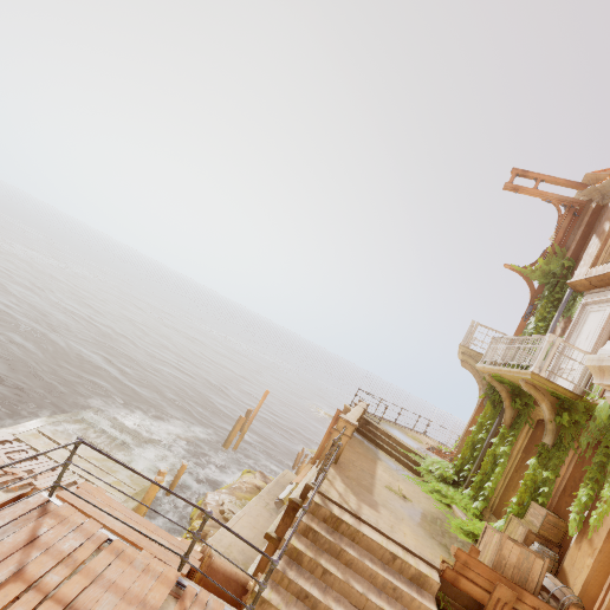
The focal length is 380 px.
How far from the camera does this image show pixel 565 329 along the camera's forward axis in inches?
520

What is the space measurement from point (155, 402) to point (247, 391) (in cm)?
2277

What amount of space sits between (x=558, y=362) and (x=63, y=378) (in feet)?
98.3

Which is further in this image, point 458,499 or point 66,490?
point 458,499

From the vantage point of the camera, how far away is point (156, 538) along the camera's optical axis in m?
5.70

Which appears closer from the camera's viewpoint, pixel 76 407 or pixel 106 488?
pixel 106 488

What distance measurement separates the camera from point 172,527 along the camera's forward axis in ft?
57.4

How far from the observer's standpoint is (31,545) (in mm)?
4497

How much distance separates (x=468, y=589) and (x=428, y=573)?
0.76 m

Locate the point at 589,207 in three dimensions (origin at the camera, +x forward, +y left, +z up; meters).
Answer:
(15.47, -11.23, 3.82)

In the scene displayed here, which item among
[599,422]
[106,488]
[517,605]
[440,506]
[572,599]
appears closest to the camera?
[517,605]

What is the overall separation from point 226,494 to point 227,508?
1.60m

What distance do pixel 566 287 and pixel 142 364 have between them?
3853cm

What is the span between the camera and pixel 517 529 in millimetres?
9225

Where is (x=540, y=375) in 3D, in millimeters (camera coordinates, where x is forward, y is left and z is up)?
(9921, -6053, -1843)

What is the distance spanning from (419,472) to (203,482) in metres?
14.7

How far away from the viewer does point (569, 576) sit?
7.90m

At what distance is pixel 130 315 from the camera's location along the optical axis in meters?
65.2

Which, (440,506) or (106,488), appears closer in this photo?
(440,506)

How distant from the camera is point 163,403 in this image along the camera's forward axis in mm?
32514

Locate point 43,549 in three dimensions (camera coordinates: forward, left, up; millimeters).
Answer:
(4535, 3266, -3049)

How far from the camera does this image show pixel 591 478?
333 inches

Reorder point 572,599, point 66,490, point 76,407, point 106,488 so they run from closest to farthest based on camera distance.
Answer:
point 66,490 → point 572,599 → point 106,488 → point 76,407
